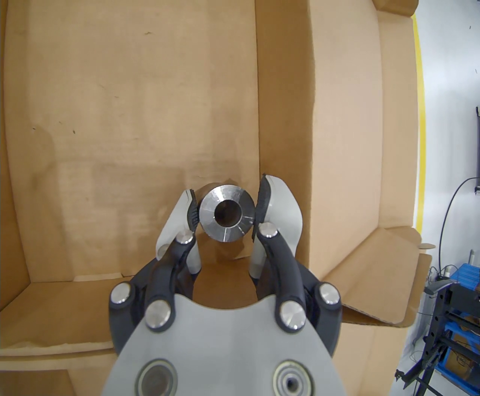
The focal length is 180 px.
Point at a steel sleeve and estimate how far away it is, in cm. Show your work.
Location: (210, 209)
Opposite edges: (226, 185), (226, 242)
Apparent span = 242 - 185 = 57 px
Real span: about 3.7 cm
Distance = focal length * real span / apparent span = 180 * 3.7 / 57 = 11.7 cm
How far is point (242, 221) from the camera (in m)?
0.12
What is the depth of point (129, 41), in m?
0.13
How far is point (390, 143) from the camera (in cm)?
24.0
